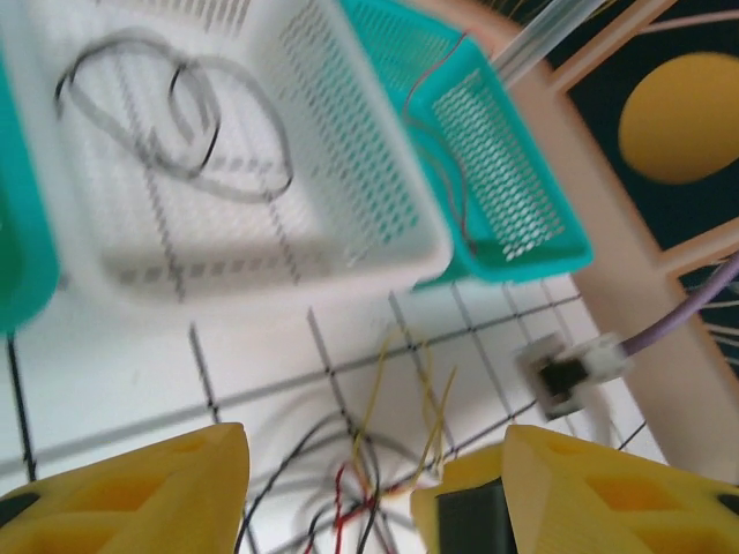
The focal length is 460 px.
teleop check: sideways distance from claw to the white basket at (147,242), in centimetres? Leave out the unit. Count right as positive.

-15.8

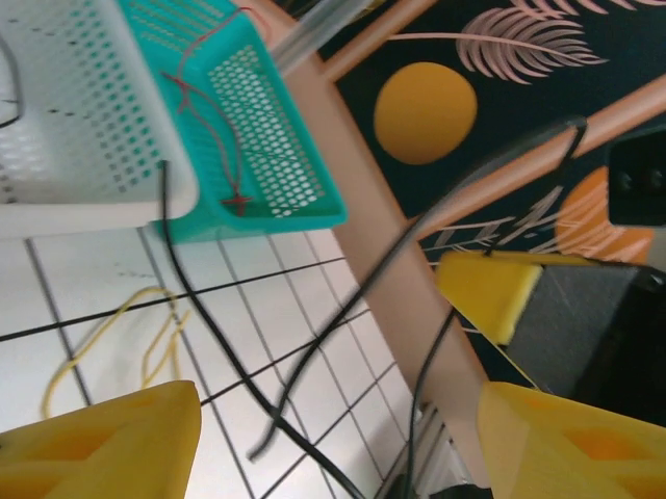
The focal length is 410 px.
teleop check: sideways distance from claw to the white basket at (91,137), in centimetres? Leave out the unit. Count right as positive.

-20.5

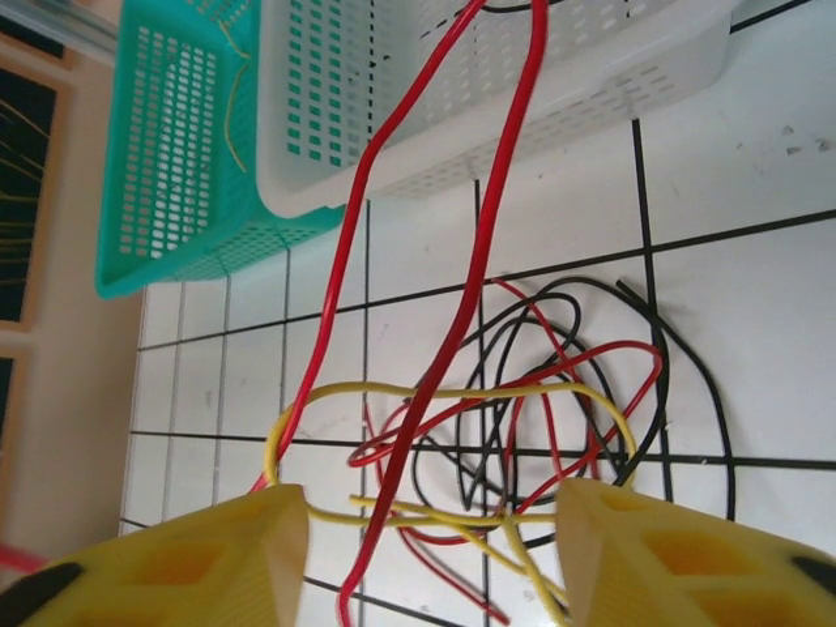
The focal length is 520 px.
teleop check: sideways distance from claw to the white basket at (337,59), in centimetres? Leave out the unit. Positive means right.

-5.7

